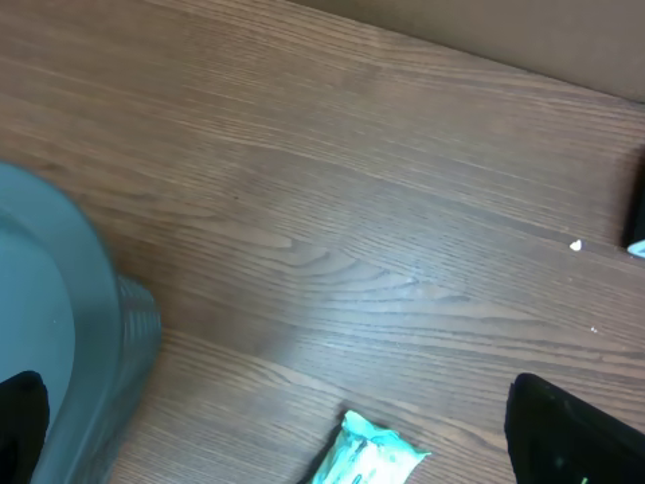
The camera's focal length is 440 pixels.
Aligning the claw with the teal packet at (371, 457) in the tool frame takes 9.0 centimeters right and 27.0 centimeters down.
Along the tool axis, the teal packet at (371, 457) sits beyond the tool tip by 19.3 centimeters.
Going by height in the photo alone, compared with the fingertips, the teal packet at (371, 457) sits lower.
